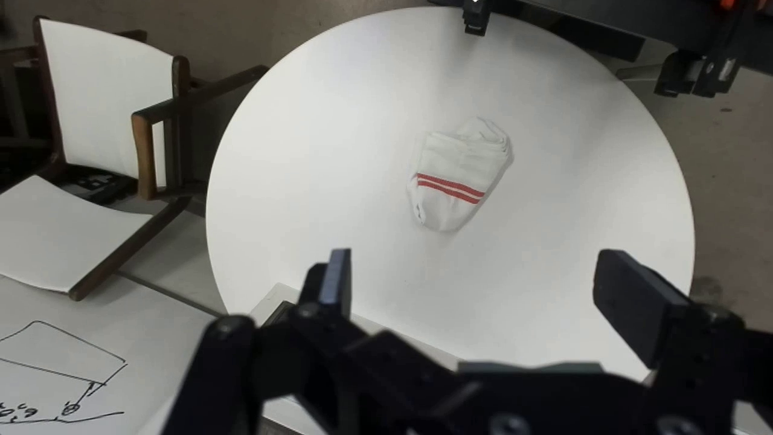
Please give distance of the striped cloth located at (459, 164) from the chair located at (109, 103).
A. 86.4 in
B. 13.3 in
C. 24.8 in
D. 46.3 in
D

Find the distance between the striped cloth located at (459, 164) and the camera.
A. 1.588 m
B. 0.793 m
B

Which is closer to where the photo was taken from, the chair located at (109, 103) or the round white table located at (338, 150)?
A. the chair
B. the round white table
B

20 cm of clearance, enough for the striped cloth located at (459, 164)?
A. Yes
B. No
A

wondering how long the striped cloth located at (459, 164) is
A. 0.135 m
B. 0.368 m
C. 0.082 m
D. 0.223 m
D

